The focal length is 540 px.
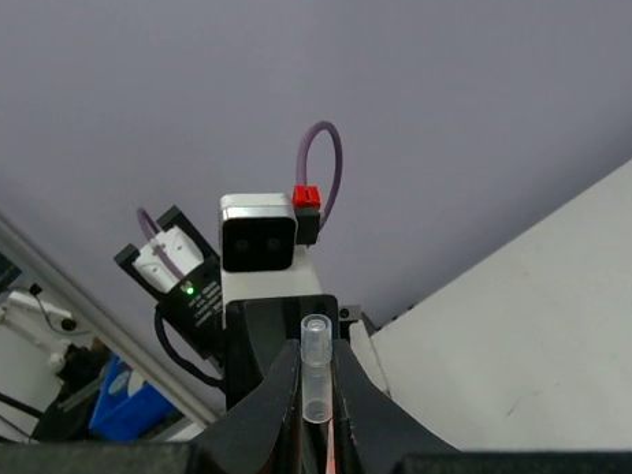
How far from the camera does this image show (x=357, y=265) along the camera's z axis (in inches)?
32.08

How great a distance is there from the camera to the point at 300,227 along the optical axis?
0.313 meters

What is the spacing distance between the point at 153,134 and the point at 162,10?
0.489ft

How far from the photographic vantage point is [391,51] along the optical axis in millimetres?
705

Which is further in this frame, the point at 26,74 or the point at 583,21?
the point at 583,21

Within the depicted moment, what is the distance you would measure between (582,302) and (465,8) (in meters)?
0.392

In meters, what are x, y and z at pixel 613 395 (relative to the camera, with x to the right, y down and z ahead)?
(0.279, 0.149, 0.487)

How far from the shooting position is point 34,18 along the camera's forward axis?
64.7cm

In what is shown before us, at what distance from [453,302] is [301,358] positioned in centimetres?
64.5

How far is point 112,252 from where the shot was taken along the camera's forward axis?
0.760m

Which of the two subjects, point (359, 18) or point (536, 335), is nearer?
point (536, 335)

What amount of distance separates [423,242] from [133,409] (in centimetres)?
68.0

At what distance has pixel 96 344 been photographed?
4.931 ft

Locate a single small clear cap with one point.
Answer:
(315, 373)

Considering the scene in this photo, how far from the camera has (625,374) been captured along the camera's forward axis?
0.496 m

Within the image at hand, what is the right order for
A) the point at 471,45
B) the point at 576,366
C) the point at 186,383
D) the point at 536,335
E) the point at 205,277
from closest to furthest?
the point at 205,277 < the point at 576,366 < the point at 536,335 < the point at 471,45 < the point at 186,383

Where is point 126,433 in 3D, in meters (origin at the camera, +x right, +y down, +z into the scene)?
(-0.391, 0.407, 1.087)

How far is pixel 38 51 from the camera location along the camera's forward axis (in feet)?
2.167
